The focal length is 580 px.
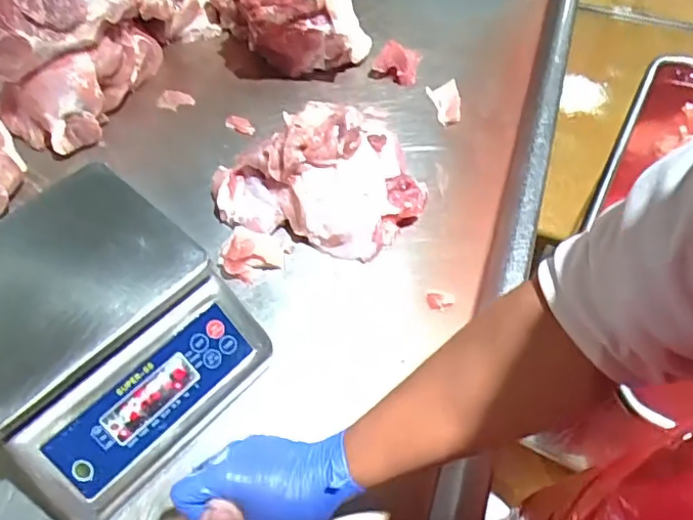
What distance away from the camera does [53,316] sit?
1.656 ft

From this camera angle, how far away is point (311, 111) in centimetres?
67.7

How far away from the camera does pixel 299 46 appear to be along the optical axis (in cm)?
79.1

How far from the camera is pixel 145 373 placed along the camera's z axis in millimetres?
507

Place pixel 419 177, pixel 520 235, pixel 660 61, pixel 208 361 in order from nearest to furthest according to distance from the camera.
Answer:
1. pixel 208 361
2. pixel 520 235
3. pixel 419 177
4. pixel 660 61

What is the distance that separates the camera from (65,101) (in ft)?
2.367

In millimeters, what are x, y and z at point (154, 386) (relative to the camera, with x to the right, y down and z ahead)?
(-169, 111, 511)

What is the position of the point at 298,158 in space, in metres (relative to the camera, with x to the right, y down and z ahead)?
(-0.053, -0.113, 0.646)

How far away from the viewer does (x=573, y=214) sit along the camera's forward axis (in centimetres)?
178.6

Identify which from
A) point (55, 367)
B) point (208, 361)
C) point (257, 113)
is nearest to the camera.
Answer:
point (55, 367)

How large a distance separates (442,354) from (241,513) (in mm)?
188

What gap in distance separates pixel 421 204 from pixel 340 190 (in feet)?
0.362

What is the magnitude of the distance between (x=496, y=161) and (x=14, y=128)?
631 millimetres

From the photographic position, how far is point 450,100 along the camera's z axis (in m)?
0.795

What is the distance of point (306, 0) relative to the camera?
0.735 m

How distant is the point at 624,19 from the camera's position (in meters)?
2.321

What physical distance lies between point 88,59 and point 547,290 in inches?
25.14

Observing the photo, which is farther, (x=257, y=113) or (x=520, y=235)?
(x=257, y=113)

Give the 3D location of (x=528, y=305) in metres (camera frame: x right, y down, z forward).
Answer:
(0.112, 0.028, 0.359)

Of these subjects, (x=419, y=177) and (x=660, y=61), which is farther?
(x=660, y=61)

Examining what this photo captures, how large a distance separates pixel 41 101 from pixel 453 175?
52.0cm

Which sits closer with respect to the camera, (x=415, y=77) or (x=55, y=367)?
(x=55, y=367)

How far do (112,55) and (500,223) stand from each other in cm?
53.6
